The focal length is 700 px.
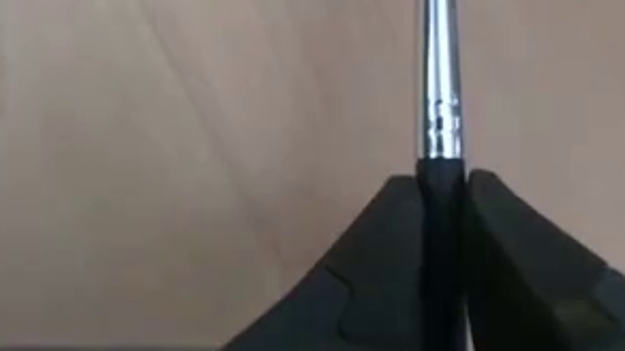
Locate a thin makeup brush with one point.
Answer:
[437, 39]

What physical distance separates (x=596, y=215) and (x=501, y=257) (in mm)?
88

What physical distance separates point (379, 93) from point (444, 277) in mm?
53

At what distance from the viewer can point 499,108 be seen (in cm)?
14.8

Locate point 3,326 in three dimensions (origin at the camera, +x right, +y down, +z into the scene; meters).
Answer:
(-0.048, 0.023, 0.118)

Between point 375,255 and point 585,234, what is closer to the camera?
point 375,255

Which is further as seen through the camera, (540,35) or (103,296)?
(540,35)

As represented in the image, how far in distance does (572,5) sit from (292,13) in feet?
0.23

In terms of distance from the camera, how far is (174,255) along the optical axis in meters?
0.13

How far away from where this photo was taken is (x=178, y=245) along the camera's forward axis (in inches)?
4.98

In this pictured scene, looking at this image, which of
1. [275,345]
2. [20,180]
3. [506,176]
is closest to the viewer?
[275,345]

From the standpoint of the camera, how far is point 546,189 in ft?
0.50

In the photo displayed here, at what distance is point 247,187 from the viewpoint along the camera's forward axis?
131 millimetres

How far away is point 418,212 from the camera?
0.09 metres

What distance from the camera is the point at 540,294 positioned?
0.07 m

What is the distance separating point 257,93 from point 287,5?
18mm

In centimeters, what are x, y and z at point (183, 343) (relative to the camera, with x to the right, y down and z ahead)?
(-2.2, 2.9, 12.6)

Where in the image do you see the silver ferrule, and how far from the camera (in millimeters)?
(439,146), 100 millimeters

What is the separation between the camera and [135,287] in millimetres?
124
